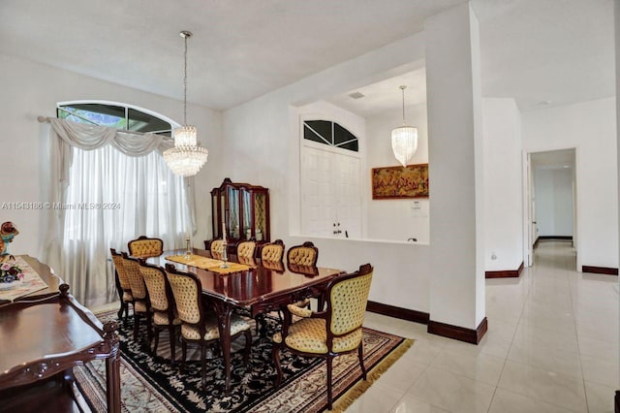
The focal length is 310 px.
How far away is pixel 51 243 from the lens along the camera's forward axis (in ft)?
13.0

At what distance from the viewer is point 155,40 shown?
3.44m

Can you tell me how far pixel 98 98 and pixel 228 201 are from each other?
2363mm

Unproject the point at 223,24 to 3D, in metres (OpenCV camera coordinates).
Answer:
(-0.90, -1.89, 3.17)

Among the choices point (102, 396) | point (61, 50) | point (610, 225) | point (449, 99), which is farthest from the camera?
point (610, 225)

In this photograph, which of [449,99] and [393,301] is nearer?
[449,99]

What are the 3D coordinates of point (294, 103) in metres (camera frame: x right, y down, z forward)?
(-0.25, -1.63, 4.83)

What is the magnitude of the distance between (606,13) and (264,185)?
4581 millimetres

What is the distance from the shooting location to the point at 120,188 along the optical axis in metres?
4.64

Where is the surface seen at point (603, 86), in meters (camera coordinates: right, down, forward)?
(4.74, -1.94, 4.94)

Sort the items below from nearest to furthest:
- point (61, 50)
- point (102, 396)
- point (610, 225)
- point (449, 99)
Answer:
point (102, 396) → point (449, 99) → point (61, 50) → point (610, 225)

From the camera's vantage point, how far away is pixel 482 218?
3.20 meters

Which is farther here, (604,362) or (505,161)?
(505,161)

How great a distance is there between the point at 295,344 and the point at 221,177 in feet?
14.7

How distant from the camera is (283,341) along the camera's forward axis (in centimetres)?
222

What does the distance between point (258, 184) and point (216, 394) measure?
3553mm

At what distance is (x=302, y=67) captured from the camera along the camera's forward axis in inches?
167

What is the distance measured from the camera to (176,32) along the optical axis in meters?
3.29

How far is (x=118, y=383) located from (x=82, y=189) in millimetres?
4042

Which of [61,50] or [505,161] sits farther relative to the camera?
[505,161]

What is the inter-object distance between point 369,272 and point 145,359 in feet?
7.16

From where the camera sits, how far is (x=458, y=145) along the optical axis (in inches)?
119

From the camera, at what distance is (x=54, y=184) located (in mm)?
3979
